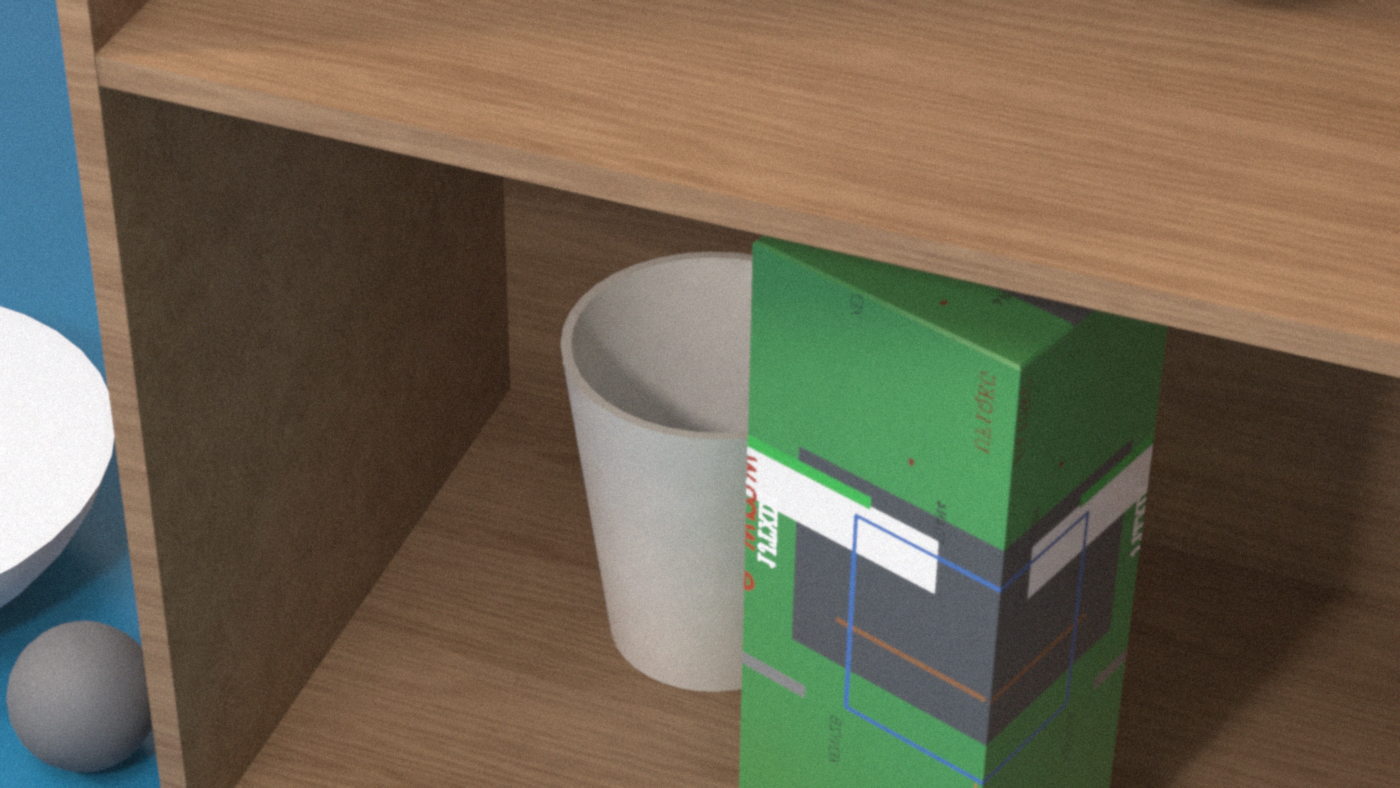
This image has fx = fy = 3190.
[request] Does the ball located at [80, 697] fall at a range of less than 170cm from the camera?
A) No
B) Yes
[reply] B) Yes
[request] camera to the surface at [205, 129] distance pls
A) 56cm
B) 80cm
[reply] B) 80cm
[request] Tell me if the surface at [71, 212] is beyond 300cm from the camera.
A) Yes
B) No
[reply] B) No
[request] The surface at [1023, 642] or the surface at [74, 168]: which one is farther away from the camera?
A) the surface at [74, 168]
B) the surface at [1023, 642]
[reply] A) the surface at [74, 168]
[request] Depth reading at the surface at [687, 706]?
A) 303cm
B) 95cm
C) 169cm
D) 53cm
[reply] B) 95cm
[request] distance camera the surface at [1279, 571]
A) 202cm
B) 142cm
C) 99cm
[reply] C) 99cm
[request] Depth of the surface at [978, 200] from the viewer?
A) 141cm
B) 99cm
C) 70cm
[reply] C) 70cm
